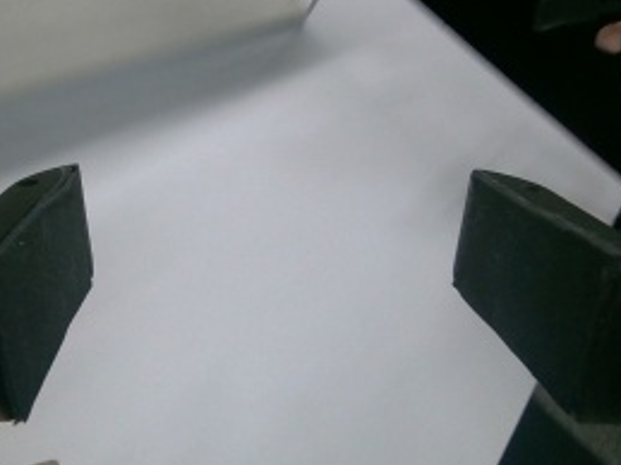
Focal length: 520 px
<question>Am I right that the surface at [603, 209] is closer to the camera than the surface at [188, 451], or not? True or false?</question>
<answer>false</answer>
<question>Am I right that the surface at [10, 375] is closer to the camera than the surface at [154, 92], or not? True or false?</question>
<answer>true</answer>
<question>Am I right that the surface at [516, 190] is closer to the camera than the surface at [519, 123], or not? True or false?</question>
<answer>true</answer>
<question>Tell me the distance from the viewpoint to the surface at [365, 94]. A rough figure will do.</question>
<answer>434 mm</answer>
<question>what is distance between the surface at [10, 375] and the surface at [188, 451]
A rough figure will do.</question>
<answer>157 mm</answer>
